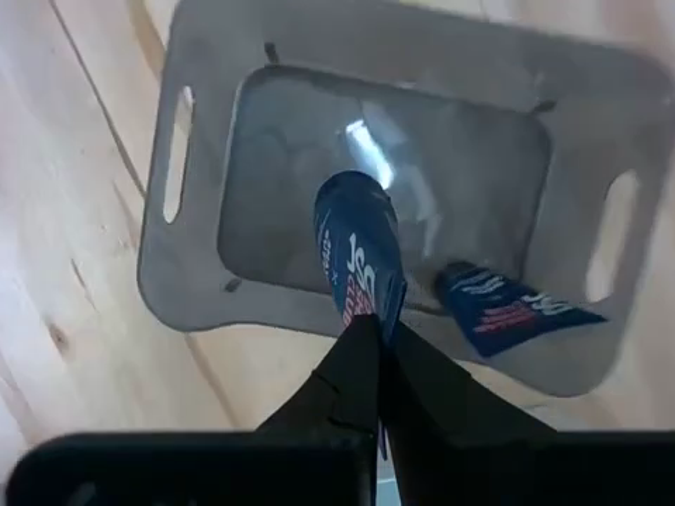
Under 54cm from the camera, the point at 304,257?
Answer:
Yep.
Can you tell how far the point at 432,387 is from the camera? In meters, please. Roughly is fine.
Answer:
Looks like 0.07m.
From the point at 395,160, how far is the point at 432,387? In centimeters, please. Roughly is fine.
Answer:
Looks like 19cm.
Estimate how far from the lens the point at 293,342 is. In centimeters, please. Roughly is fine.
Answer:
It's 26cm away.
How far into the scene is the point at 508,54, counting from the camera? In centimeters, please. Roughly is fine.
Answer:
25cm, roughly.
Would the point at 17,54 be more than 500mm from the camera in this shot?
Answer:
Nope.
